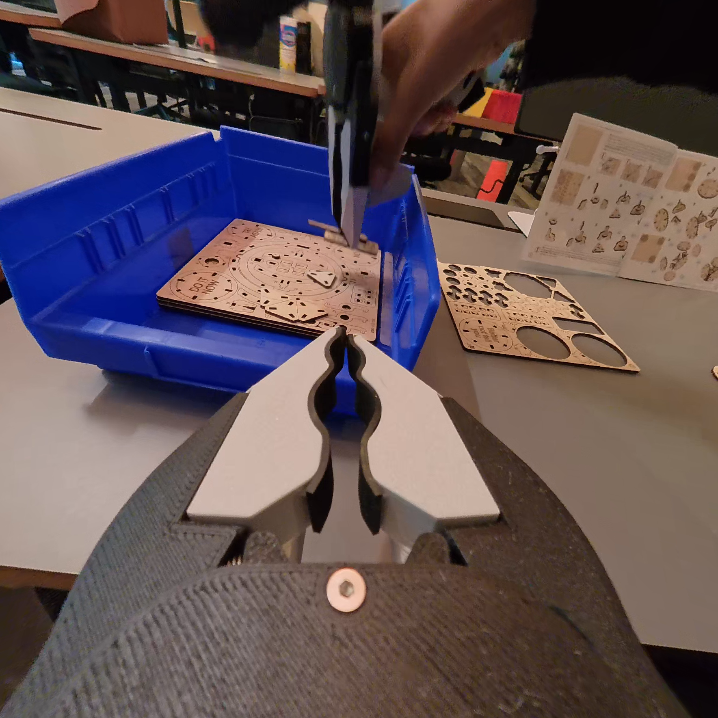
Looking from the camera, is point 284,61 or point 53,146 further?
point 284,61

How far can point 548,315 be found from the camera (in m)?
0.380

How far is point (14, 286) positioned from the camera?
159mm

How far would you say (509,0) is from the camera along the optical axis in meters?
0.196

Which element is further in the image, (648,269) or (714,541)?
(648,269)

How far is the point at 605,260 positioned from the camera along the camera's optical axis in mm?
497

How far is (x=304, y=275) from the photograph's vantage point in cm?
32.6

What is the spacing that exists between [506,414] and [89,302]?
0.296 m

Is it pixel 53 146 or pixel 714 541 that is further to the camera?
pixel 53 146

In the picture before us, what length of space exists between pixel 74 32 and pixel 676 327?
97.41 inches

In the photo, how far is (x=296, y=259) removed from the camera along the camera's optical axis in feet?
1.143

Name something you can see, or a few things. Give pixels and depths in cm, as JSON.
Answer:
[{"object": "blue bin", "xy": [101, 247], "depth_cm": 20.8}]

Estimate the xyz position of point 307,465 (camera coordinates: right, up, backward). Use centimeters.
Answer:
(-1.2, -2.4, -7.4)

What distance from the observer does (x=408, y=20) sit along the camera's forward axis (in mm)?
215

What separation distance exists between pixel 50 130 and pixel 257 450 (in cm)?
70.0

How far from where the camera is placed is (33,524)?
0.144 meters

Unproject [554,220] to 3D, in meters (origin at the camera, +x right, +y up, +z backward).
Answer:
(0.264, 0.186, -0.453)

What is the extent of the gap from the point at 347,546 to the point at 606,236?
1.803 ft
